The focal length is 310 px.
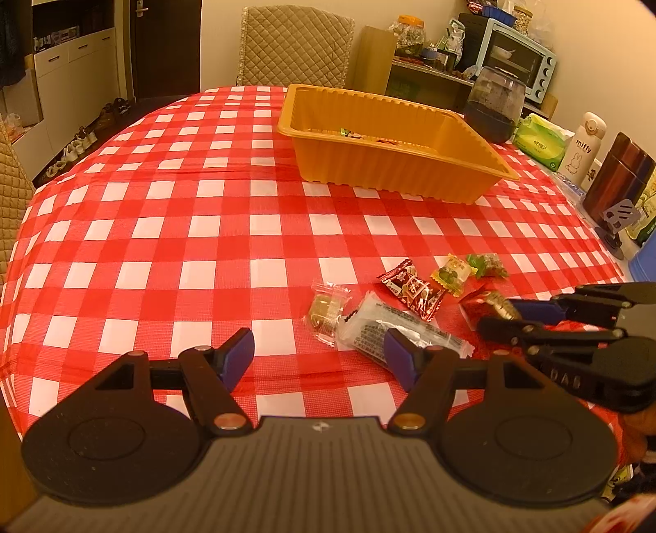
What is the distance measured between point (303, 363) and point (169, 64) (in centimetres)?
318.5

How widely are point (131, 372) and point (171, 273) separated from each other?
15.6cm

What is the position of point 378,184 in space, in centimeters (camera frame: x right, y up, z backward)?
(6.4, 8.2, -32.6)

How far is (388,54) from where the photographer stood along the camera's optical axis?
2.934ft

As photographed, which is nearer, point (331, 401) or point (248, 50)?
point (331, 401)

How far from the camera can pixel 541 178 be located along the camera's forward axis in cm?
47.0

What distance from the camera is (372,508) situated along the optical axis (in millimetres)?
36

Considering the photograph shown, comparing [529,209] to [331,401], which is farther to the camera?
[529,209]

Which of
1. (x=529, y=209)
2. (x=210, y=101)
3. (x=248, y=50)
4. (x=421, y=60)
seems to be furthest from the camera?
(x=421, y=60)

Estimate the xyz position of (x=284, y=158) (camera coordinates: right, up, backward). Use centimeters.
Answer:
(-4.3, 12.1, -35.2)

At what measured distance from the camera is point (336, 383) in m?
0.179

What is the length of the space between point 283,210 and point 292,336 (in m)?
0.132

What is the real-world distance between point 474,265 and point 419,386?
231 mm

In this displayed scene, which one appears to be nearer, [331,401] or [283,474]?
[283,474]

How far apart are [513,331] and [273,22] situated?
120.8 centimetres

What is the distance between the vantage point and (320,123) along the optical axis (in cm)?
43.1

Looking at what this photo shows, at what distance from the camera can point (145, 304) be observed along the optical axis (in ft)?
0.643

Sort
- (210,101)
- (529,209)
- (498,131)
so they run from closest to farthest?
(529,209)
(210,101)
(498,131)

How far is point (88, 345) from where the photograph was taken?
16.3cm

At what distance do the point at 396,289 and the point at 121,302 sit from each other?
211mm

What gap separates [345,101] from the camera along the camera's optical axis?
1.358 feet

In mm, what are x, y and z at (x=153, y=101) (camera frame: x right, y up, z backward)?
(-1665, 1567, -2429)

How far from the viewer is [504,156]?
0.515m
